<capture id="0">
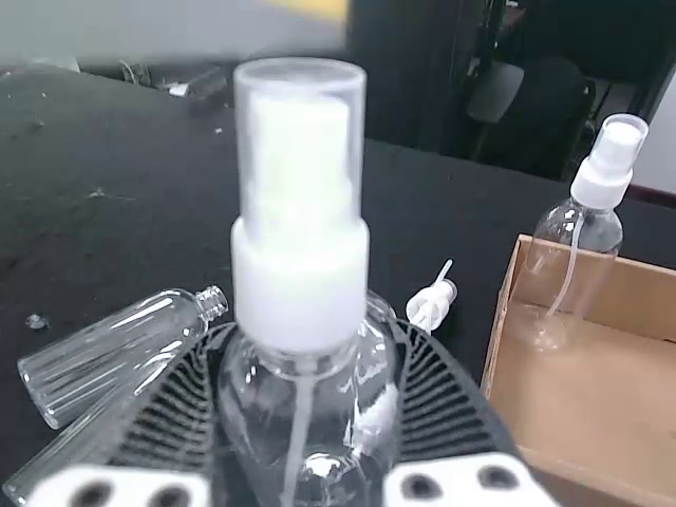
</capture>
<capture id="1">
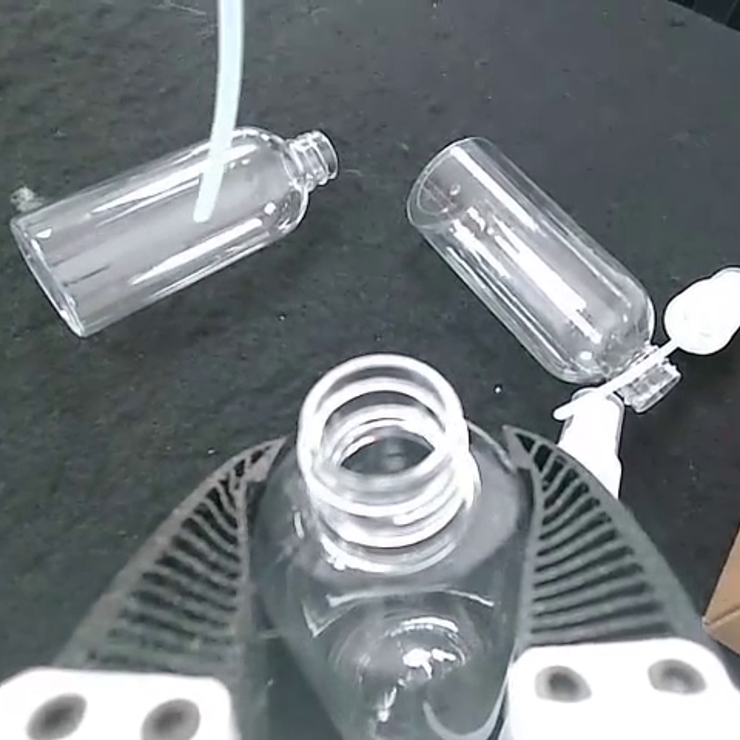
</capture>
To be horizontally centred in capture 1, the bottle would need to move right.
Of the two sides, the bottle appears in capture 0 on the right.
